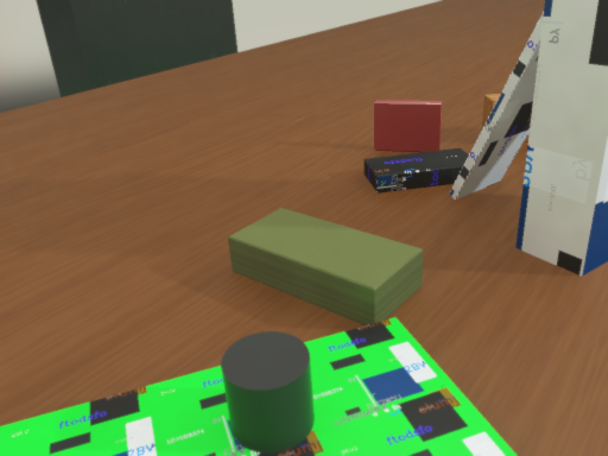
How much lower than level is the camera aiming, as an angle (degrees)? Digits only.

27

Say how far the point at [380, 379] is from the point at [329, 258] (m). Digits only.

0.075

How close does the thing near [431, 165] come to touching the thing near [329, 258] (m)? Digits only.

0.091

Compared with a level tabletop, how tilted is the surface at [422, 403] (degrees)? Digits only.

0

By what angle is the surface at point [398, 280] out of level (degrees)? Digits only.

90

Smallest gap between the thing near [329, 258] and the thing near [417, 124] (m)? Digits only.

0.173

